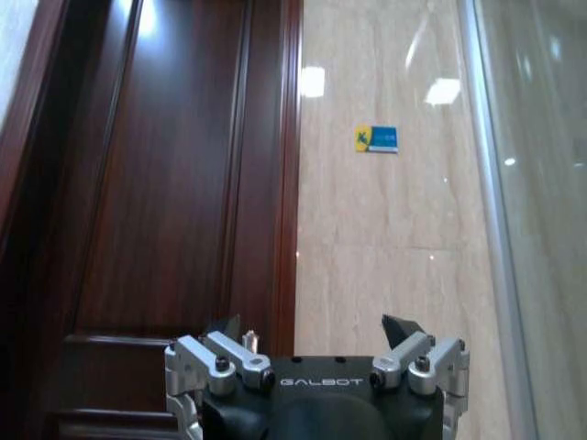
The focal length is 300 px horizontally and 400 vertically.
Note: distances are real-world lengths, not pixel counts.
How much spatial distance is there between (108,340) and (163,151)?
43.4cm

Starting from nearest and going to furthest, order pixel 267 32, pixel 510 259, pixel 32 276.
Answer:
pixel 510 259
pixel 32 276
pixel 267 32

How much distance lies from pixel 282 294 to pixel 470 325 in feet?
1.487

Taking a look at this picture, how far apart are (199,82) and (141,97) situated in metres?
0.190

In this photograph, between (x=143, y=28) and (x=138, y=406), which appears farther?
(x=143, y=28)

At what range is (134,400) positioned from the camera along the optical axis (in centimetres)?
75.4

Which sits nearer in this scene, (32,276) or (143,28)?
(32,276)

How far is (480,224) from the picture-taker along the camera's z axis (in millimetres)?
768

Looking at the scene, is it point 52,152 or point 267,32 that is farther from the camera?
point 267,32

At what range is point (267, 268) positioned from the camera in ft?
2.727

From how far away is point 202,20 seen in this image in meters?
1.051

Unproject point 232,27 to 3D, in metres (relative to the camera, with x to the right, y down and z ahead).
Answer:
(-0.220, -0.519, 1.043)

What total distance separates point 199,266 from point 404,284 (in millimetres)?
548

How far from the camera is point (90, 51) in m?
1.007

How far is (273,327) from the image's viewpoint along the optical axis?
0.687 metres

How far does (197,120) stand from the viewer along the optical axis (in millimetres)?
953

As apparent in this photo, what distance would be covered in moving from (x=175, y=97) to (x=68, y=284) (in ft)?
1.708

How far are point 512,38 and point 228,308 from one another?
0.965 meters

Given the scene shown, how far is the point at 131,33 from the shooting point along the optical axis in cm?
103.5

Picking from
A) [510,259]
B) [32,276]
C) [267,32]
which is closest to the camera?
[510,259]

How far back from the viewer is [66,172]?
35.55 inches

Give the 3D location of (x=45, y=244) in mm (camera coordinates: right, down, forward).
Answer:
(-713, 44, 845)

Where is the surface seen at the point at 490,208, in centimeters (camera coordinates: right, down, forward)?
(50.7, -3.0, 76.8)
